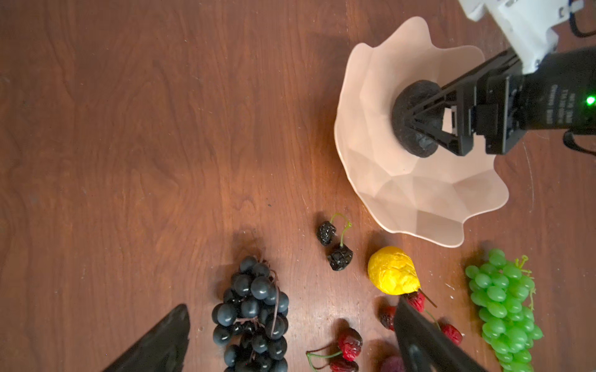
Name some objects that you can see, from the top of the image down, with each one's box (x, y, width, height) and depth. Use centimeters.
- dark red fruit: [317, 221, 19, 25], 25.5 cm
- dark red fruit: [327, 245, 26, 26], 25.5 cm
- yellow ball: [368, 246, 53, 49], 24.9 cm
- green grape bunch: [465, 249, 78, 123], 28.4 cm
- red berry: [407, 291, 18, 21], 27.6 cm
- red berry: [441, 324, 22, 21], 29.2 cm
- red berry: [338, 328, 25, 33], 25.3 cm

